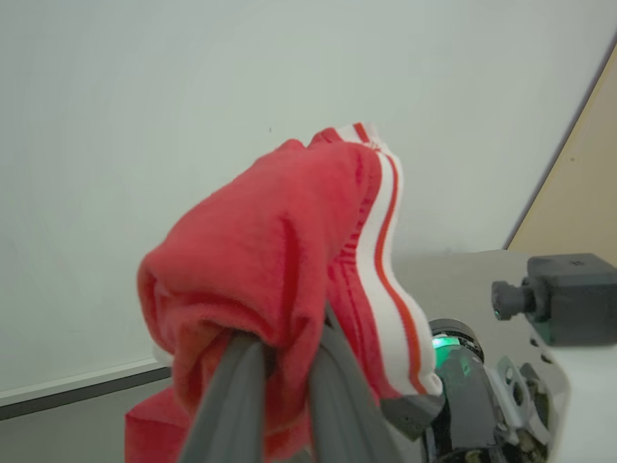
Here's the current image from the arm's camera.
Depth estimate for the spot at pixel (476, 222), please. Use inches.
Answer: around 52 in
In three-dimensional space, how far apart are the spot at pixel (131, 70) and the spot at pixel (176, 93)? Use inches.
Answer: around 3 in
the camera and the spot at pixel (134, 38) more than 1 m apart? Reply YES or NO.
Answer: NO
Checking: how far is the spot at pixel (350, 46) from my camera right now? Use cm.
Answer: around 69 cm
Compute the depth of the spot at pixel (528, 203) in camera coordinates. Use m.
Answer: around 1.54 m
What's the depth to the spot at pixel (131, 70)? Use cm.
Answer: around 47 cm
